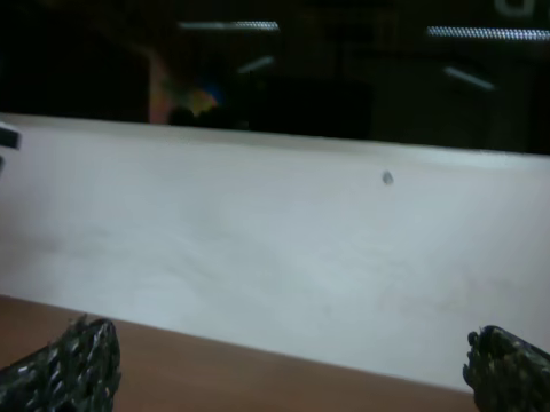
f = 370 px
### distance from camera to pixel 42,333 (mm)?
It's roughly 677 mm from the lens.

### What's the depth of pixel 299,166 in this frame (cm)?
Estimated at 64.0 cm.

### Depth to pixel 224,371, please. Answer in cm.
60.3 cm from the camera.

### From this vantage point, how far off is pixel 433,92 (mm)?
Around 587 mm.

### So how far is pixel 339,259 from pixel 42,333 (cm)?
Somewhere around 53.6 cm.

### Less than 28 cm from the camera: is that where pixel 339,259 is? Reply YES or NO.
NO.

